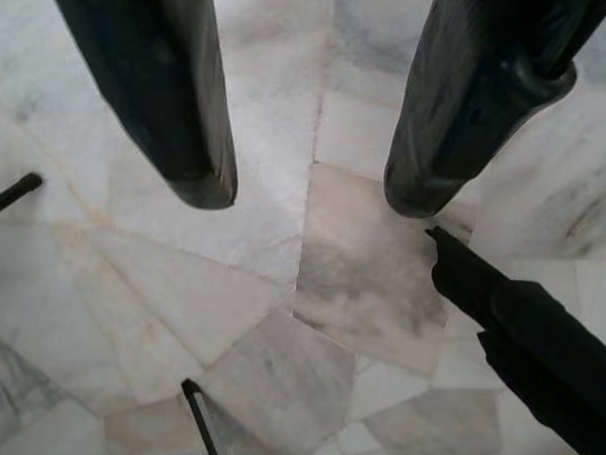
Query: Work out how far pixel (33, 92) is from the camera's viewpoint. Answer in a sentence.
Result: Along the camera's viewing axis, pixel (33, 92) is 609 mm out.
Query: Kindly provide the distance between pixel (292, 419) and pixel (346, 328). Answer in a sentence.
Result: In the real scene, pixel (292, 419) and pixel (346, 328) are separated by 235 mm, point to point.
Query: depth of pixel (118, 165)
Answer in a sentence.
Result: In camera coordinates, pixel (118, 165) has a depth of 653 mm.
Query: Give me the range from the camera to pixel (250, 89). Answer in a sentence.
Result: The range from the camera to pixel (250, 89) is 633 mm.
